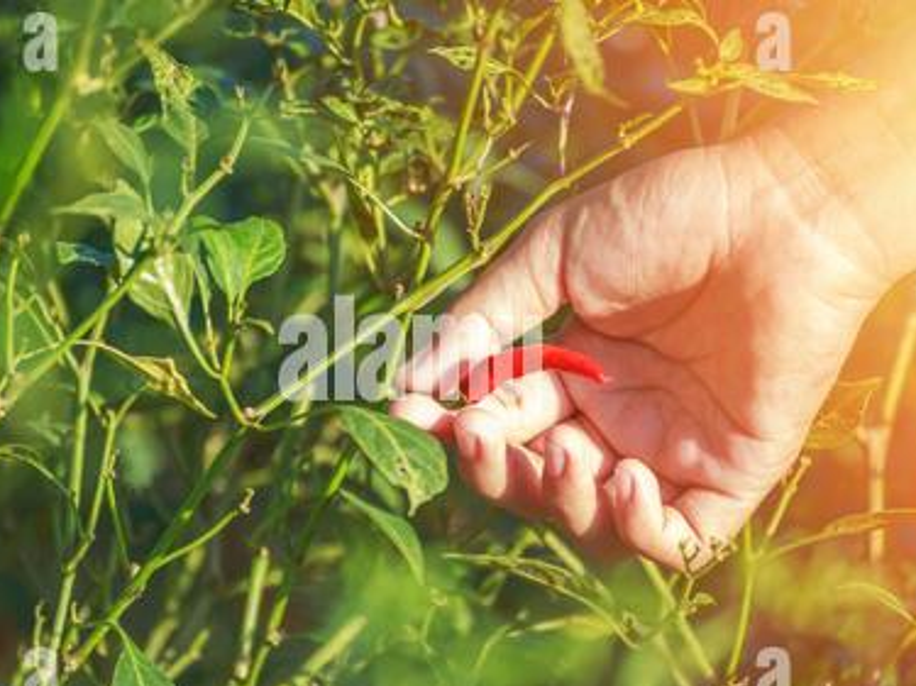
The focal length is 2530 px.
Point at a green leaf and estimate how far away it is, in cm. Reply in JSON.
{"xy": [159, 377], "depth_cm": 65.7}
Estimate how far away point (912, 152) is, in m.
0.768
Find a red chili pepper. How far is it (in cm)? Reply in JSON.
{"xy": [526, 364], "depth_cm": 76.3}
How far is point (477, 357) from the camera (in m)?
0.759
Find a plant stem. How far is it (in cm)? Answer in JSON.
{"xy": [467, 259], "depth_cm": 67.1}
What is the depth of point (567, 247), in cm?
77.2
